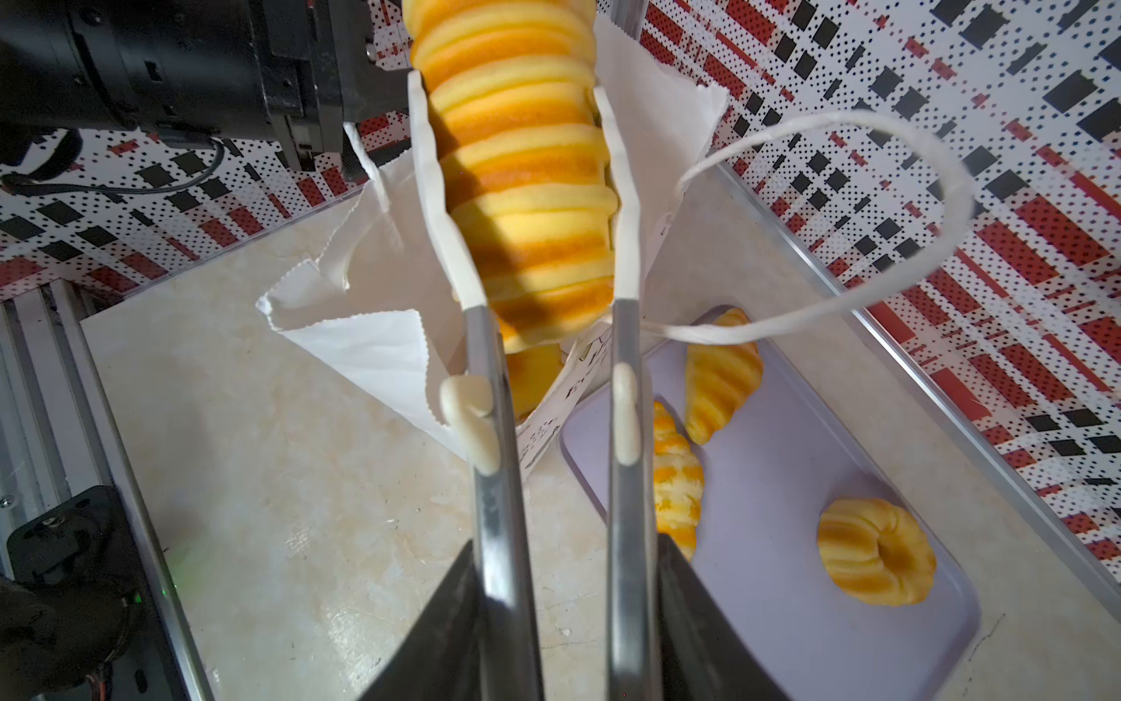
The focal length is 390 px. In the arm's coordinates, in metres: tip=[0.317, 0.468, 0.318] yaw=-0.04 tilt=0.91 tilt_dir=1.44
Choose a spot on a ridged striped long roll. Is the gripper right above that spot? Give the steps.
Ridged striped long roll: at (521, 183)
Going straight down, the gripper lands at: (529, 550)
Offset right in the image ~ -0.017 m
Offset up in the image ~ 0.087 m
Image right, in the arm's axes = (cos(yaw), sin(yaw)) = (cos(-0.04), sin(-0.04)) = (0.999, -0.040)
Image up, in the arm's axes = (-sin(yaw), cos(yaw)) = (0.040, 0.999)
Move = offset right * image right + offset up * image up = -0.017 * (0.999, -0.040) + 0.087 * (0.040, 0.999) = (-0.014, 0.088) m
New position = tip + move = (0.317, 0.468) + (-0.014, 0.088) = (0.303, 0.556) m
Distance to move = sqrt((-0.014)**2 + 0.088**2) = 0.089 m
Lined up (within 0.02 m)? 0.089 >= 0.02, so no
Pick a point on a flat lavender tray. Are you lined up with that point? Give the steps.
Flat lavender tray: at (788, 462)
Going straight down, the gripper lands at: (529, 550)
Offset right in the image ~ 0.271 m
Offset up in the image ~ 0.078 m
Image right, in the arm's axes = (cos(yaw), sin(yaw)) = (cos(-0.04), sin(-0.04)) = (0.999, -0.040)
Image up, in the arm's axes = (-sin(yaw), cos(yaw)) = (0.040, 0.999)
Move = offset right * image right + offset up * image up = 0.271 * (0.999, -0.040) + 0.078 * (0.040, 0.999) = (0.274, 0.067) m
New position = tip + move = (0.317, 0.468) + (0.274, 0.067) = (0.591, 0.535) m
Distance to move = sqrt(0.274**2 + 0.067**2) = 0.282 m
Lined up (within 0.02 m)? 0.282 >= 0.02, so no
